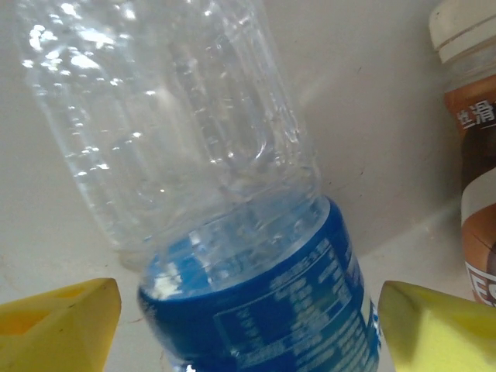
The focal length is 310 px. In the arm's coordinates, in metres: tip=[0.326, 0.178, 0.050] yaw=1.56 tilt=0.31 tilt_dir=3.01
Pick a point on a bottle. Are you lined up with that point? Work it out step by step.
Bottle: at (163, 94)
Where the gripper would land: (247, 252)
Gap right in the picture ≈ -0.033 m
Gap up in the picture ≈ 0.064 m
Picture right, in the arm's axes = (cos(yaw), sin(yaw)) = (cos(1.56), sin(1.56)) = (0.011, 1.000)
Picture up, in the arm's axes = (-sin(yaw), cos(yaw)) = (-1.000, 0.011)
Move = gap right × picture right + gap up × picture up = -0.033 × (0.011, 1.000) + 0.064 × (-1.000, 0.011) = (-0.064, -0.032) m
Goal = tip + move = (0.326, 0.178) + (-0.064, -0.032) = (0.262, 0.146) m
Distance to move = √((-0.064)² + (-0.032)²) = 0.072 m
Lined up (within 0.02 m)? 0.072 ≥ 0.02, so no
